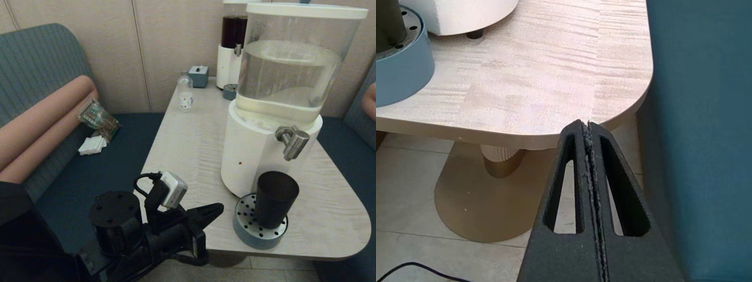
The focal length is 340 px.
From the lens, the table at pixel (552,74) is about 384mm away.
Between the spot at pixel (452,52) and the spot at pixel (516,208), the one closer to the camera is the spot at pixel (452,52).
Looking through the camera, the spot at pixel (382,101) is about 327mm away.
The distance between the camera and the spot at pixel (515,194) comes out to 1077mm.
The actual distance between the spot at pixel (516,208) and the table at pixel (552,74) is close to 732mm.
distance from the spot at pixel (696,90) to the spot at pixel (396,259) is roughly 936mm
